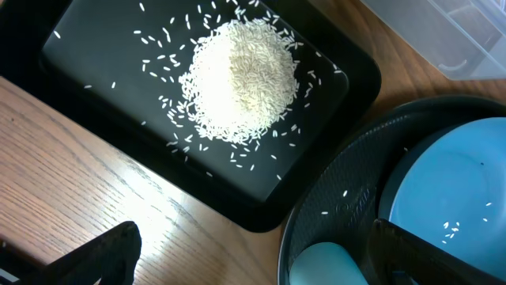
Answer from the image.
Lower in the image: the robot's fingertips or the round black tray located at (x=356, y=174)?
The robot's fingertips.
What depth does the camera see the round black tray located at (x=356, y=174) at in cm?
28 cm.
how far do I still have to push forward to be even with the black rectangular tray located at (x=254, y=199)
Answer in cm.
14 cm.
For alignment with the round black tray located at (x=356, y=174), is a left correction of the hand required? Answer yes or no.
No.
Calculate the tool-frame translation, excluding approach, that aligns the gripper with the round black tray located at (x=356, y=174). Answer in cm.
11 cm right, 8 cm down.
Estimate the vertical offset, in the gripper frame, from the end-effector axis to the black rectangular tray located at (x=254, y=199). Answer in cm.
10 cm down.
